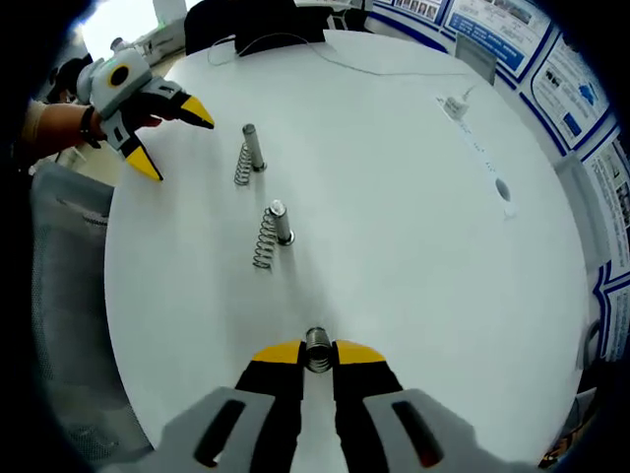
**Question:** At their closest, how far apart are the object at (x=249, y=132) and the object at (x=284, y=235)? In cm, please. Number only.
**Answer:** 7.3

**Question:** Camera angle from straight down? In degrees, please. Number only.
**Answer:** 19

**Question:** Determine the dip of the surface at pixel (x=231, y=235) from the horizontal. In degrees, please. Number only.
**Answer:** 0

